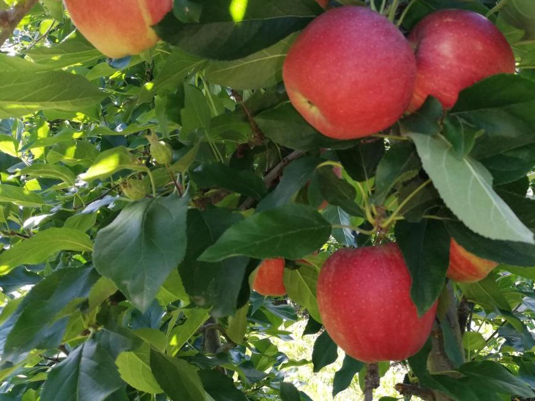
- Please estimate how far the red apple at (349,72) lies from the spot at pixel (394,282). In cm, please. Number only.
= 17.5
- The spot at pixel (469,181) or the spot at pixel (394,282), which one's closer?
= spot at pixel (469,181)
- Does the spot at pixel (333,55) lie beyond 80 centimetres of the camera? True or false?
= False.
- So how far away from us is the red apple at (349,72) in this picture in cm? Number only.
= 47.7
